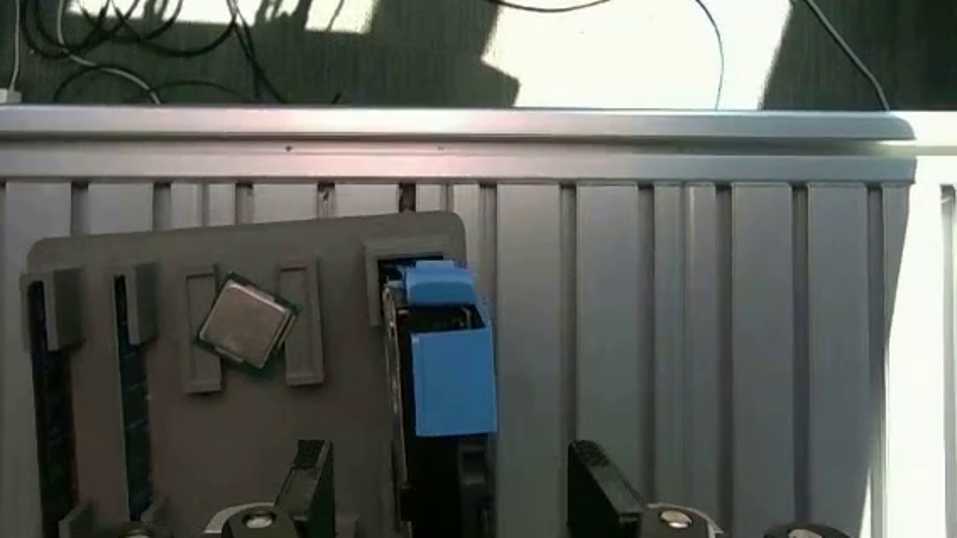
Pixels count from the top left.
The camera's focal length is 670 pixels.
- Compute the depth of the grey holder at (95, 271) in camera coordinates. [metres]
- 0.314m.
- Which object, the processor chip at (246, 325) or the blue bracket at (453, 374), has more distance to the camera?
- The processor chip.
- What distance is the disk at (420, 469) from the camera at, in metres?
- 0.171m.
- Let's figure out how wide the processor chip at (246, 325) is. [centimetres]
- 3.6cm.
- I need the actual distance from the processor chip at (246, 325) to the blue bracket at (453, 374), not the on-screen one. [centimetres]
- 16.2cm.
